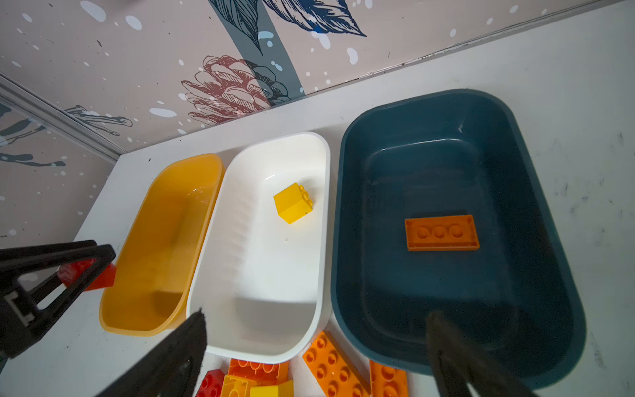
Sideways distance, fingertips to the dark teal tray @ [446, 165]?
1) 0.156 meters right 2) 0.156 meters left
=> 1)
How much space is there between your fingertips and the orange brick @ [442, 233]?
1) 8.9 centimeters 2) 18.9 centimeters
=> 2)
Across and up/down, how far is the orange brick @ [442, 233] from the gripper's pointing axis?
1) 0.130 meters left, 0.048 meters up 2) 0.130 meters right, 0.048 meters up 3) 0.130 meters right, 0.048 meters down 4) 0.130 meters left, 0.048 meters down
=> 3)
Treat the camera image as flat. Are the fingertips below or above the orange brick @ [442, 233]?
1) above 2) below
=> 2)
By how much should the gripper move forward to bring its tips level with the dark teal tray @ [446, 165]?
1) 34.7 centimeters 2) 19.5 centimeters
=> 2)
